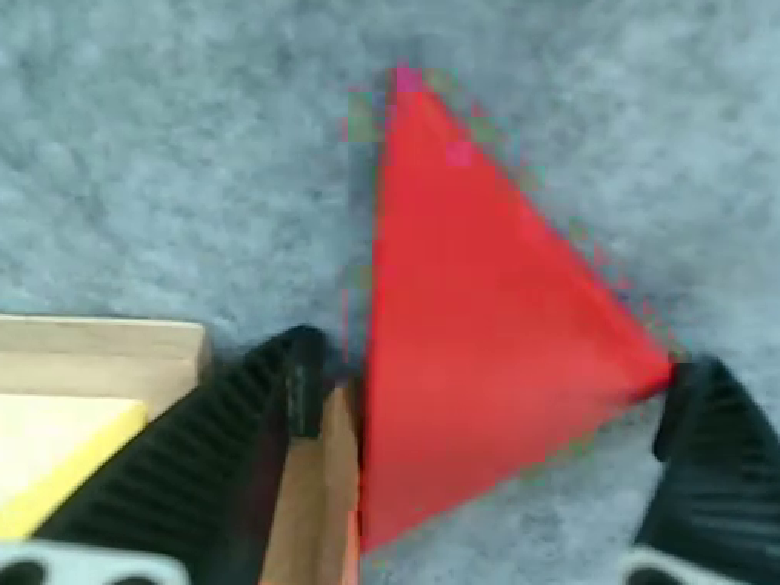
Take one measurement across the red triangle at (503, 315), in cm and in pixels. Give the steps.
Actual span ≈ 4.0 cm
Opposite edges: (372, 307), (637, 324)
Span in the image = sqrt((637 - 372)^2 + (324 - 307)^2) = 266 px
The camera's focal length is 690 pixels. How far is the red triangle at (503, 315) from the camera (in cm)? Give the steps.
Depth = focal length * actual span / span in the image = 690 * 4.0 / 266 = 10.4 cm
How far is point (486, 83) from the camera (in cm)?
8.7
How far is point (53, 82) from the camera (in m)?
0.089
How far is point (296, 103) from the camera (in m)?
0.090
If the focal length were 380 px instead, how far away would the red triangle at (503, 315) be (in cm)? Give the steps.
Depth = focal length * actual span / span in the image = 380 * 4.0 / 266 = 5.7 cm
